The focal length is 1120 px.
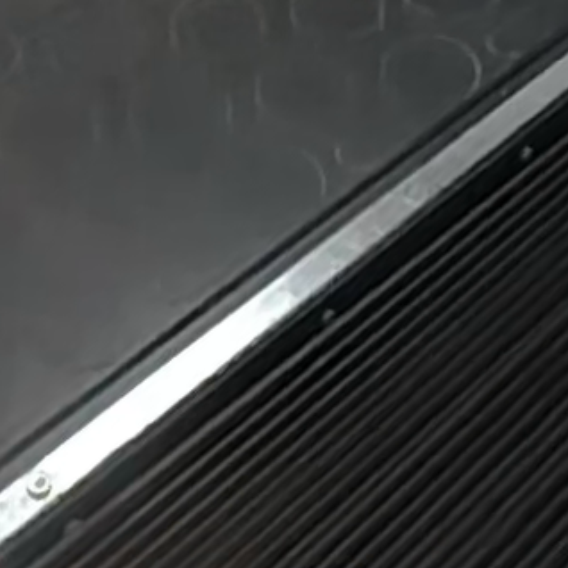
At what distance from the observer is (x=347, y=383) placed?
0.375m

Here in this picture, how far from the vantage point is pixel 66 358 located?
38.6 centimetres

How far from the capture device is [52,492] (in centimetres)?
35.6

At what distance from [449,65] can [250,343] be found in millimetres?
156

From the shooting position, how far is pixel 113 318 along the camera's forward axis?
1.294 ft

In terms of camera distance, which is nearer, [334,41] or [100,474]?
[100,474]

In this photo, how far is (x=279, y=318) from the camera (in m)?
0.389

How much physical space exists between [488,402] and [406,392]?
0.027 meters

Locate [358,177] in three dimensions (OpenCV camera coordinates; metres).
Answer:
(0.028, -0.041, 0.427)

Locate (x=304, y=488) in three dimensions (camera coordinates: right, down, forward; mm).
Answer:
(7, 63, 356)

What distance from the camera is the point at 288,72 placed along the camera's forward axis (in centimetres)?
46.4

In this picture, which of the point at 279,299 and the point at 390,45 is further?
the point at 390,45

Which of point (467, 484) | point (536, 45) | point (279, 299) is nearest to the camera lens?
point (467, 484)

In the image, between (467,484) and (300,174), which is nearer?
(467,484)

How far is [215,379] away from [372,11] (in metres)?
0.193

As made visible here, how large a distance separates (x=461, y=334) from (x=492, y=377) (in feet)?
0.063

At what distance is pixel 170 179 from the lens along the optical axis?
432 millimetres

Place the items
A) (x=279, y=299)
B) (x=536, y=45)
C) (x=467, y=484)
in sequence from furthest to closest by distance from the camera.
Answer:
(x=536, y=45)
(x=279, y=299)
(x=467, y=484)

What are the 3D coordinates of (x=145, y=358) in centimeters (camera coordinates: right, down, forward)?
(-4.6, 2.5, 38.4)

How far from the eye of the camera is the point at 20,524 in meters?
0.351

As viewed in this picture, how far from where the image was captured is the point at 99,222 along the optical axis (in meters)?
0.421

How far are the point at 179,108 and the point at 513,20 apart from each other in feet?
0.487

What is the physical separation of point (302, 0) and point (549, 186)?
0.147 meters
